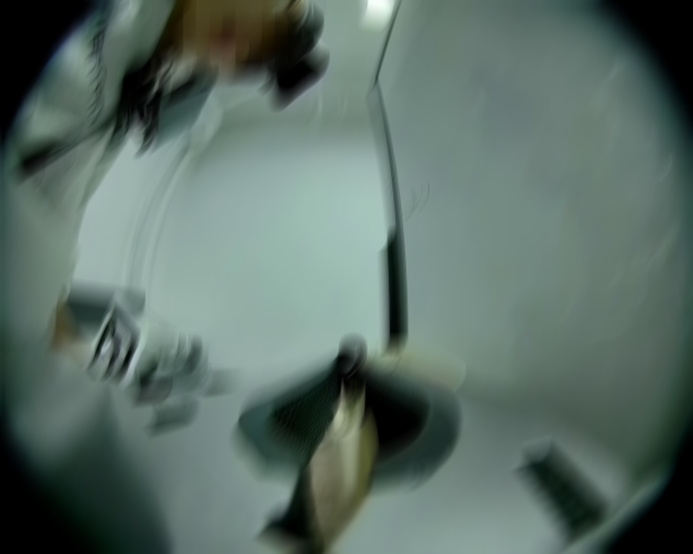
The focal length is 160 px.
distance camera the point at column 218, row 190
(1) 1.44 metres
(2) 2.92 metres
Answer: (1)
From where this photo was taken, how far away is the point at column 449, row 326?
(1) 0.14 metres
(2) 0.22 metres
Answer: (1)
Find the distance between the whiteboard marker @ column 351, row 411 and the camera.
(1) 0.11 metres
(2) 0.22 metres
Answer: (1)
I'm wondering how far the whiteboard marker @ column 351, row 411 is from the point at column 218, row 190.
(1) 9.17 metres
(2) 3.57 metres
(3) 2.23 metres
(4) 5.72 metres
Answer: (3)
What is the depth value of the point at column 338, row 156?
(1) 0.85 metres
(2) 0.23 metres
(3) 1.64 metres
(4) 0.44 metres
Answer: (3)
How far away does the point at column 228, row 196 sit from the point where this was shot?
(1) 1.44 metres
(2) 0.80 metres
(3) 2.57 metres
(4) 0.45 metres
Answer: (1)
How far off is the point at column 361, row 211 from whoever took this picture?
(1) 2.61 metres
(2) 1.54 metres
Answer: (2)
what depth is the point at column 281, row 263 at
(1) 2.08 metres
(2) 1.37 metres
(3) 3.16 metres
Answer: (2)
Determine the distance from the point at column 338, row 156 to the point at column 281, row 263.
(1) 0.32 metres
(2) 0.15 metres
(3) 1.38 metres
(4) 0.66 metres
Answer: (3)
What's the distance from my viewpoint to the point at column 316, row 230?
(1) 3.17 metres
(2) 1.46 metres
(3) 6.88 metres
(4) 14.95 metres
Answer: (2)
